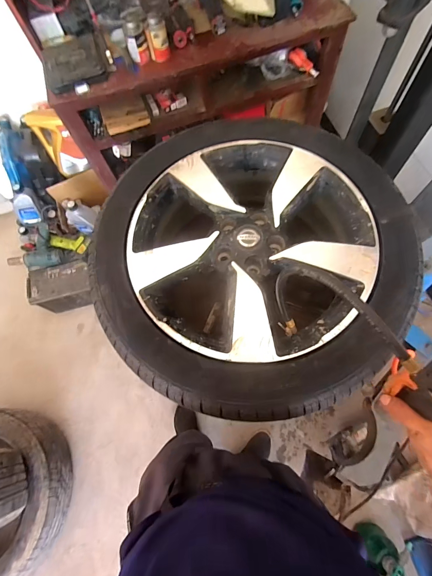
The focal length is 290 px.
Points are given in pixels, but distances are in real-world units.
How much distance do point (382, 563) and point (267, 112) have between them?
1798mm

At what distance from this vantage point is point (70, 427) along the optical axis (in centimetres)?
131.3

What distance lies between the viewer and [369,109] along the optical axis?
2.744ft

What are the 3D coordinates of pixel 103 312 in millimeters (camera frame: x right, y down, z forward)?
(-211, 46, 550)

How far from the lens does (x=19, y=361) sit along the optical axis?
1.397 metres

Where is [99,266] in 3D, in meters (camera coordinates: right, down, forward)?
(-0.230, -0.042, 0.578)

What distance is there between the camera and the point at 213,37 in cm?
98.7

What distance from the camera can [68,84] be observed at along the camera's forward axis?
3.016 feet

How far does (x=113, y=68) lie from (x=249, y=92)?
489 millimetres

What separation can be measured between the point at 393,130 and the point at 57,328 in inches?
61.47

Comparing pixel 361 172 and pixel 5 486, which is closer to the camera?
pixel 361 172

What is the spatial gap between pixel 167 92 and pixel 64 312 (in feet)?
3.597

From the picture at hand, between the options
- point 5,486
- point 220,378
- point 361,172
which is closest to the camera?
point 220,378

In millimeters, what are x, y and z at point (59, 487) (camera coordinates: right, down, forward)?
(-599, 764, 1123)

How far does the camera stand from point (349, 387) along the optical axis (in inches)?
19.06

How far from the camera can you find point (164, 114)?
1.137m

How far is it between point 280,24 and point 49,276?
135.0cm

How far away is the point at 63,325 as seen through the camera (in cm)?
145.7

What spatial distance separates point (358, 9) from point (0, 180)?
1930mm

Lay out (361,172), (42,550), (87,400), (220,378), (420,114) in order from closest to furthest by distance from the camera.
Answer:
(220,378) < (361,172) < (420,114) < (42,550) < (87,400)

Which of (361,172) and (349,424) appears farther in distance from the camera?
(349,424)

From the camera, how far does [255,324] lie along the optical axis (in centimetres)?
51.9
